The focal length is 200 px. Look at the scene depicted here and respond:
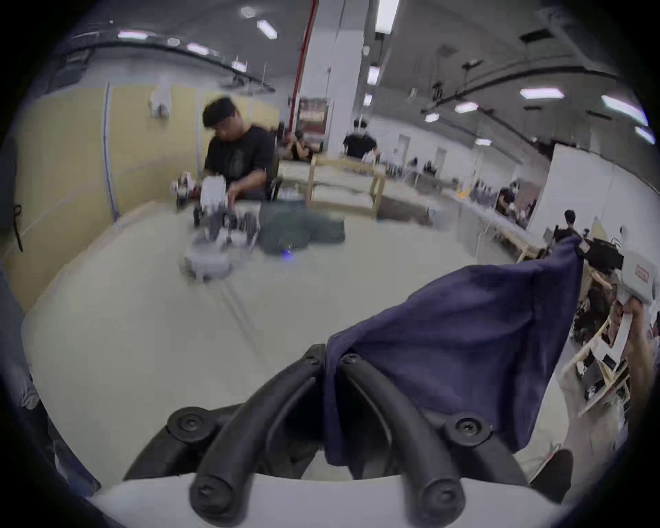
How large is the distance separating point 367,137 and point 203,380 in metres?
3.228

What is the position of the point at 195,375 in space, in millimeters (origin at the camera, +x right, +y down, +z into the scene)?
(-261, 215, 281)

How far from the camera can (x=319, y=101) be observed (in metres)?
2.749

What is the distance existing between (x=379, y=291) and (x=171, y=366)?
0.582 metres

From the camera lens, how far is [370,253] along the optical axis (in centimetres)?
78.4

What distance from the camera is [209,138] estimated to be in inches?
60.55

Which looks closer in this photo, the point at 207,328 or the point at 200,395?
the point at 200,395

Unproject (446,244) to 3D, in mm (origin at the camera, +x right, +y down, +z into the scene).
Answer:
(697, -118, 1032)

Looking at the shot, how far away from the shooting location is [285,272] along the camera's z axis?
59.6 centimetres

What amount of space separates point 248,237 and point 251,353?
441mm

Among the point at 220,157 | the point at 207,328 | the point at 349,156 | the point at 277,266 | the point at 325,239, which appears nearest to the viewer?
the point at 207,328

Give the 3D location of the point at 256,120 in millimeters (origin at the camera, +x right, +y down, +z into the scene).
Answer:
(-1100, -2152, 2275)

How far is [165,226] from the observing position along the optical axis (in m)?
0.738

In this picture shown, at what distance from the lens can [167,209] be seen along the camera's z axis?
906mm

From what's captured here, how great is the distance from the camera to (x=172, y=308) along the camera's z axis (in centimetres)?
39.3

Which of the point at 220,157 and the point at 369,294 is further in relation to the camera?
the point at 220,157

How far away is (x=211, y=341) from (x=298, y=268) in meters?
0.347

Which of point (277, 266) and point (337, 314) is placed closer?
point (337, 314)

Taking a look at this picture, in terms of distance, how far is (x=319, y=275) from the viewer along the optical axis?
611 millimetres

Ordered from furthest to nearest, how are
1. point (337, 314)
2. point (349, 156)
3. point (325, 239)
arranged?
point (349, 156), point (325, 239), point (337, 314)

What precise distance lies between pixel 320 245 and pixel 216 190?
0.511 metres

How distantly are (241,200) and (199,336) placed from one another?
2.913 ft

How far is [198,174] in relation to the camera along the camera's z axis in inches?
61.94
